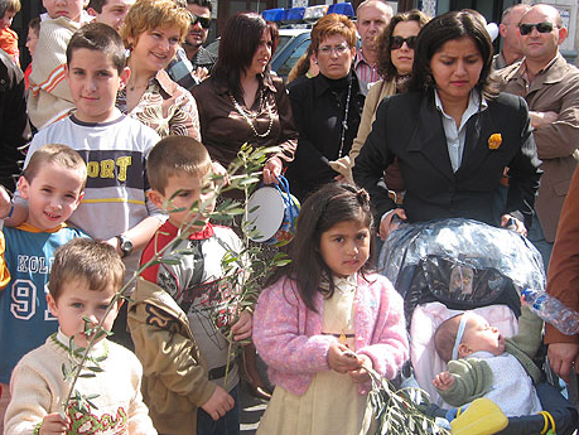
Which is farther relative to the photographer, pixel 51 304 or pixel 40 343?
pixel 40 343

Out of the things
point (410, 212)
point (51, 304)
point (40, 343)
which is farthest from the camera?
point (410, 212)

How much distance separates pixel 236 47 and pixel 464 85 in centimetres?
152

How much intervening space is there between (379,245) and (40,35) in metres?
2.17

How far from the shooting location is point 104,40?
3.38 metres

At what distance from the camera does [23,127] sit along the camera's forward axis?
12.5 feet

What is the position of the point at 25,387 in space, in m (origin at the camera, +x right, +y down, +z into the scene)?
(-0.79, 0.51, 2.44)

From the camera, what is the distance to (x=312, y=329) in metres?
2.86

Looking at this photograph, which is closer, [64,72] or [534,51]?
[64,72]

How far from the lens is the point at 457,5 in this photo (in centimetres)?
1699

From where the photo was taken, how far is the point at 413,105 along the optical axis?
11.9 feet

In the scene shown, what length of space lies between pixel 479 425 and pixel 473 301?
2.31 feet

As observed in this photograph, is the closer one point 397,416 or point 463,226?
point 397,416

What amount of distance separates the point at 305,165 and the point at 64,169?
6.90ft

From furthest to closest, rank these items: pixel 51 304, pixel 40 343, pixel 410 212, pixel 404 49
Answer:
pixel 404 49 → pixel 410 212 → pixel 40 343 → pixel 51 304

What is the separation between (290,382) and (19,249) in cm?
114

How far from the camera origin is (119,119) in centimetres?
347

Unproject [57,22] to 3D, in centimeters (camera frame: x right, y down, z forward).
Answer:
(-125, -105, 444)

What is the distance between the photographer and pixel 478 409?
2.83m

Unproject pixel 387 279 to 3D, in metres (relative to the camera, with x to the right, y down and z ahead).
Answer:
(0.39, 0.24, 3.28)

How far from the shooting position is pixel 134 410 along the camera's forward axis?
2.64 metres

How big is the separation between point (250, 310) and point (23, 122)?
159 cm

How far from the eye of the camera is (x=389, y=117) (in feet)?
12.0
